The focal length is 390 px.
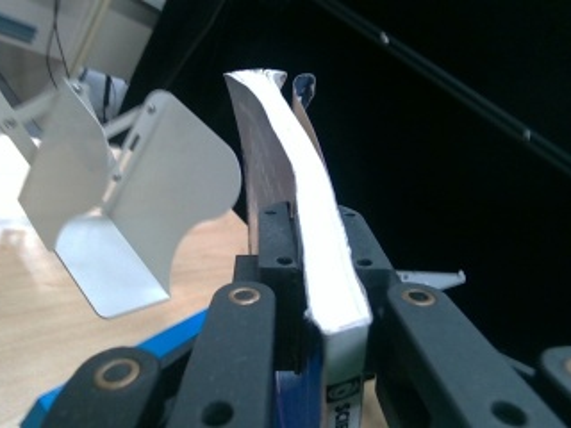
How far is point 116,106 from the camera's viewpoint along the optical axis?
209.5cm

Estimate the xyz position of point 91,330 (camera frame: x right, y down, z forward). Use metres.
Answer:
(-0.167, 0.101, 0.324)

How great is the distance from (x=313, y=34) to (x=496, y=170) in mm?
766

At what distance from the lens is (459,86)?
3.658ft

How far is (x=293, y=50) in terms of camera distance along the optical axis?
1442mm

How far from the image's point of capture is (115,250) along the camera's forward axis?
0.416 m

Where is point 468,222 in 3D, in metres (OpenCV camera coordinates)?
(0.536, 0.023, 1.165)

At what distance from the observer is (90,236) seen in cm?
40.8

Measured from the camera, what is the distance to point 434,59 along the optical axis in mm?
1148

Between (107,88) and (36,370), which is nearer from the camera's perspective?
(36,370)

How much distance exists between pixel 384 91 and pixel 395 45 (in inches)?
5.39

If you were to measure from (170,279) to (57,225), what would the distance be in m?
0.145

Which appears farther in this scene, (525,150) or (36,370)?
(525,150)

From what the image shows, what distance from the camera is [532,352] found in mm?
1159

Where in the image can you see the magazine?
(307, 195)

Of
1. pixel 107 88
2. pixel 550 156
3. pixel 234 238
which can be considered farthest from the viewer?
pixel 107 88

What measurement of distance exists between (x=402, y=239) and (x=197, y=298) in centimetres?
95.5

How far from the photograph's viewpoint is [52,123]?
1.052 ft
